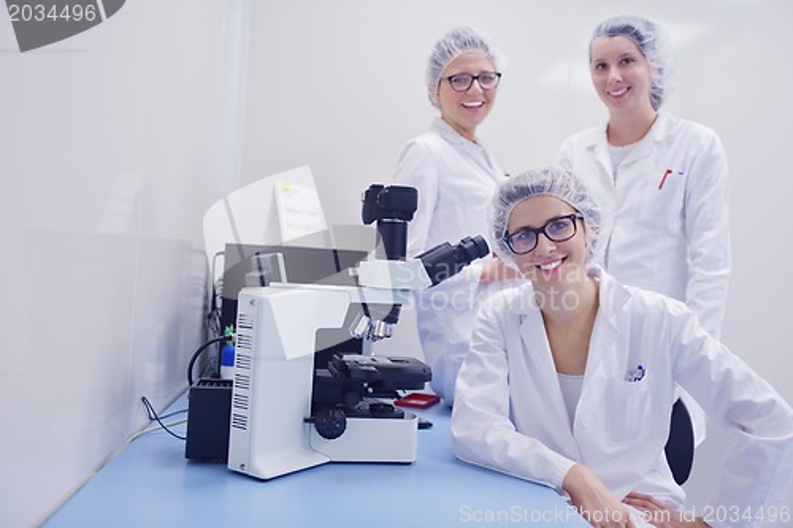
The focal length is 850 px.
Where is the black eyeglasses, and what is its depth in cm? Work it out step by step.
Position in the image: (551, 232)
Opposite edges: (508, 244), (582, 216)
Size in the image = √((582 − 508)² + (244 − 216)²) = 79 px
Physical size ≈ 14.6 cm
Distance = focal length × physical size ÷ size in the image = 850 × 14.6 ÷ 79 = 157.1 cm
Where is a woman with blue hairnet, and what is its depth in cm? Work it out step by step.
Position in the image: (655, 178)
Opposite edges: (611, 19), (703, 438)
Size in the image = √((703 − 611)² + (438 − 19)²) = 429 px
Physical size ≈ 103.3 cm
Distance = focal length × physical size ÷ size in the image = 850 × 103.3 ÷ 429 = 204.7 cm
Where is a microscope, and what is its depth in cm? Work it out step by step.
Position in the image: (349, 384)
Opposite edges: (257, 476), (416, 191)
Size in the image = √((416 − 257)² + (476 − 191)²) = 326 px
Physical size ≈ 50.5 cm
Distance = focal length × physical size ÷ size in the image = 850 × 50.5 ÷ 326 = 131.7 cm
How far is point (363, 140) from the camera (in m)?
2.559
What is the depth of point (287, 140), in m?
2.535
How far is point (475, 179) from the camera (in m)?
2.050
